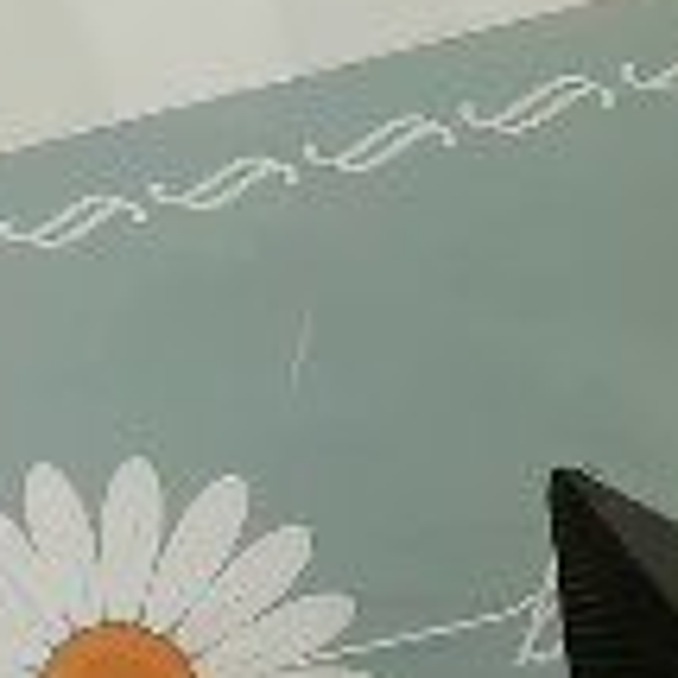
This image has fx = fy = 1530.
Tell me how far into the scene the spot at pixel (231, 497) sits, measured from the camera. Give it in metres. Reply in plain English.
It's about 0.348 m away.
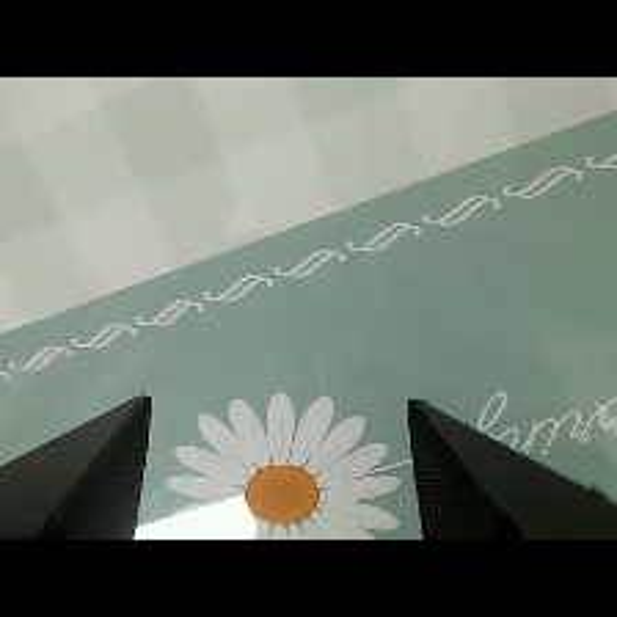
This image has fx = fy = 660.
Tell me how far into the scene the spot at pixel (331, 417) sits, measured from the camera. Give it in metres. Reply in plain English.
It's about 0.325 m away.
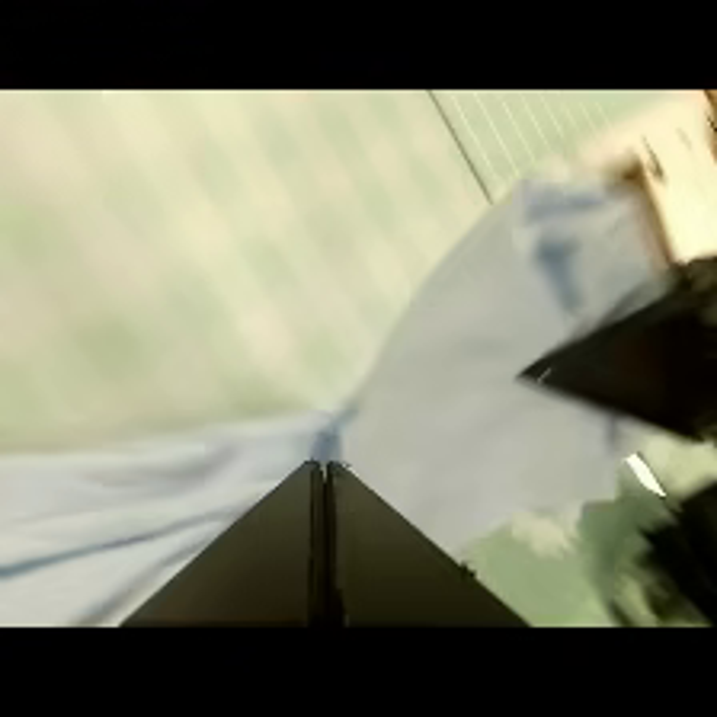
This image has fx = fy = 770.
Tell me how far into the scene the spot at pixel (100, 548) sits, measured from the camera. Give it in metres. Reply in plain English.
It's about 0.428 m away.
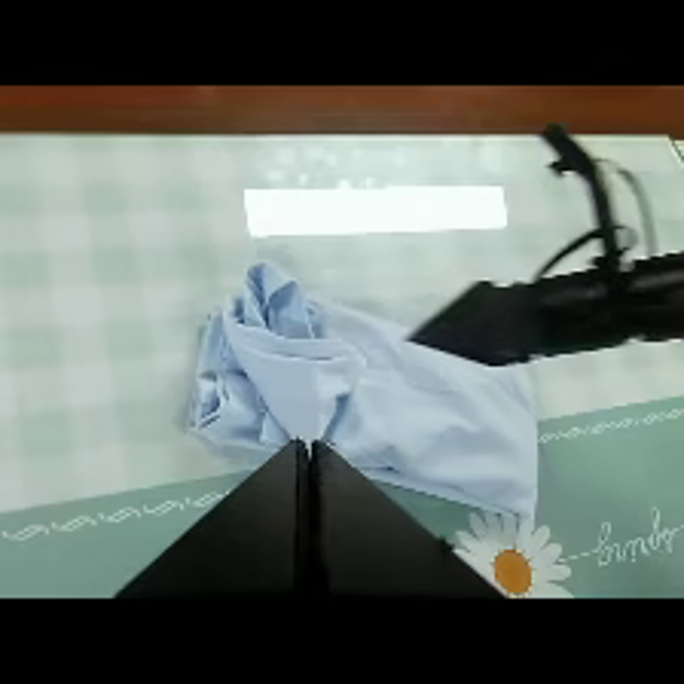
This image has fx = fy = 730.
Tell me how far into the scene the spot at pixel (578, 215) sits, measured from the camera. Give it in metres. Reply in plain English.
It's about 0.880 m away.
